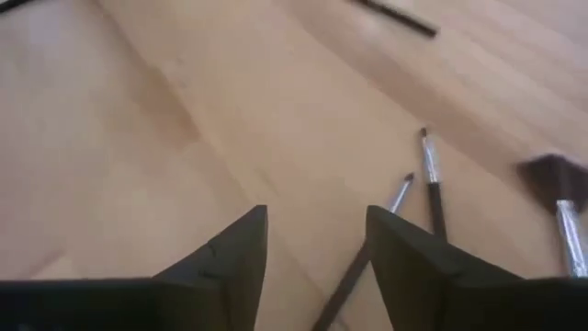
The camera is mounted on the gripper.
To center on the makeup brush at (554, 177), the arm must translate right.
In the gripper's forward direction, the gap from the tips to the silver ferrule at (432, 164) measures 3 in.
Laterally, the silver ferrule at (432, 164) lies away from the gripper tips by 3 in to the right.
